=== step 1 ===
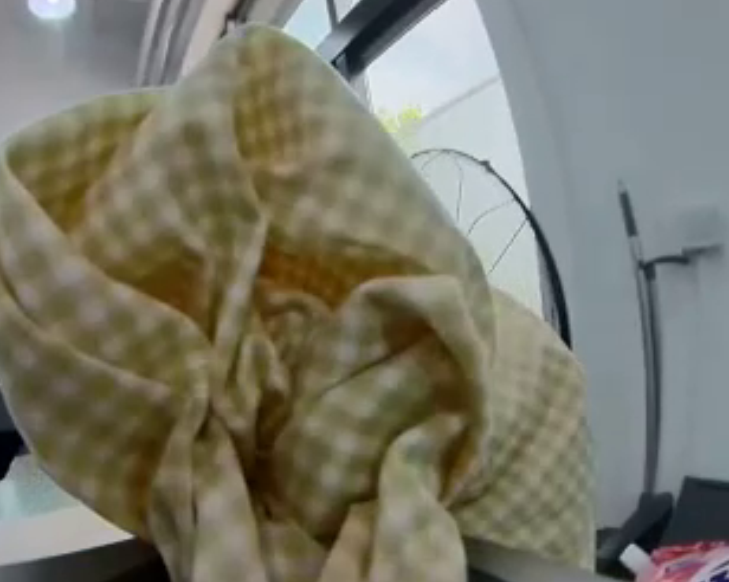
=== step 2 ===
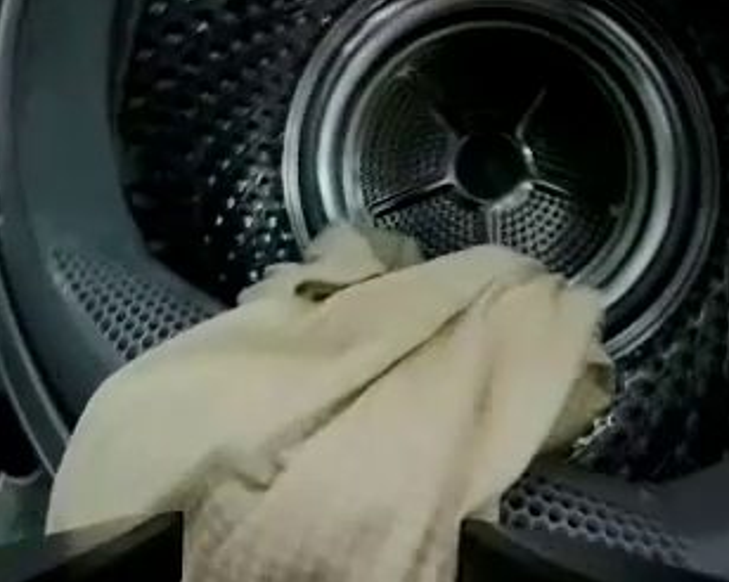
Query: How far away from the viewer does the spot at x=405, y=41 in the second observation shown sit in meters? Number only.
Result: 0.47
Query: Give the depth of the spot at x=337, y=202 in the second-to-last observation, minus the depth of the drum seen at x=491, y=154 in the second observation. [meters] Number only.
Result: -0.39
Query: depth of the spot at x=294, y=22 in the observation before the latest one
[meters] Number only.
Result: 2.35
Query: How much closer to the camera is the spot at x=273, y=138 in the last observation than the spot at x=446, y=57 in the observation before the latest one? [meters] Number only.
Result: 1.00
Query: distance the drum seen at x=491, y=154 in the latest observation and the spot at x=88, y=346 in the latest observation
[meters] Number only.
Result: 0.50
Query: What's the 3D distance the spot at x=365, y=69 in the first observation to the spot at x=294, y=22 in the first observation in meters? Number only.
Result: 1.02
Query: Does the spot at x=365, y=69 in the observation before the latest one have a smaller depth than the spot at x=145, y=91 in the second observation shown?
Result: no
